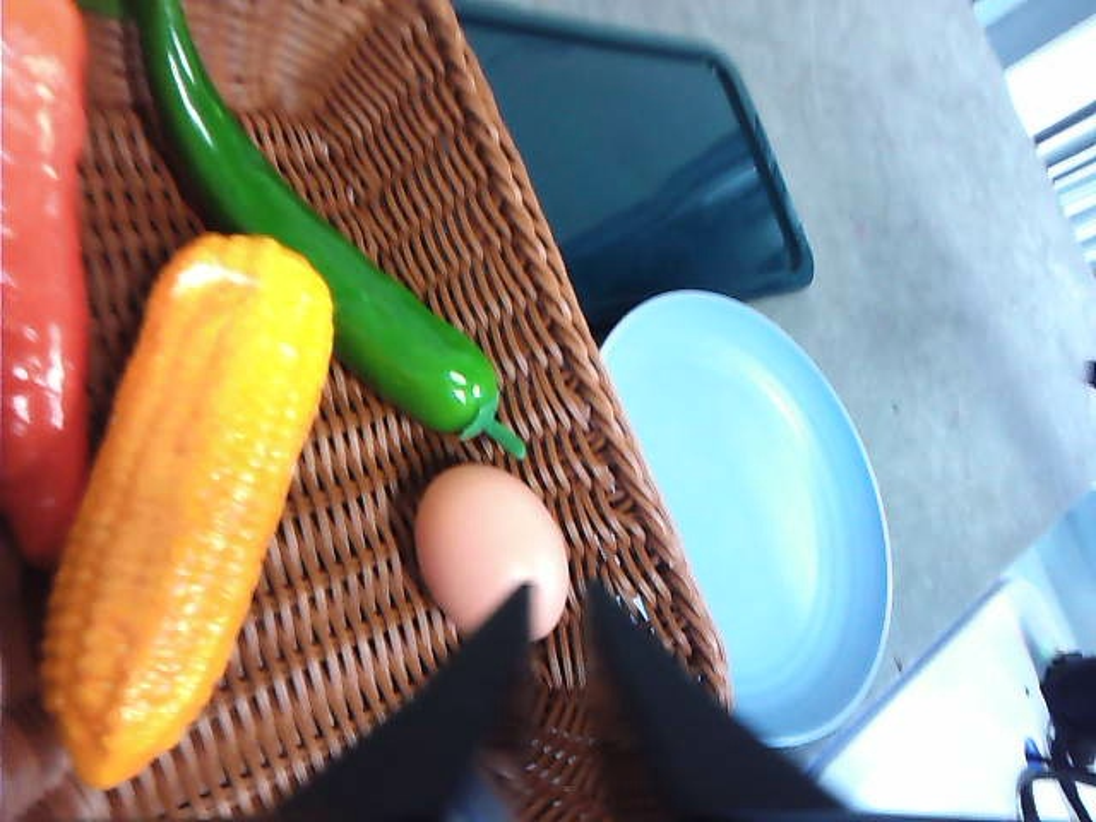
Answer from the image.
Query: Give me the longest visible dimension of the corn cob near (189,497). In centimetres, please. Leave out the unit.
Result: 13.3
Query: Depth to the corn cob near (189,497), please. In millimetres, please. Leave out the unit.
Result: 177
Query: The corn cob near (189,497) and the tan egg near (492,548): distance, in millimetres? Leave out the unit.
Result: 86
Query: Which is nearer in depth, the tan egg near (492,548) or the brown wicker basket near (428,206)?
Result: tan egg
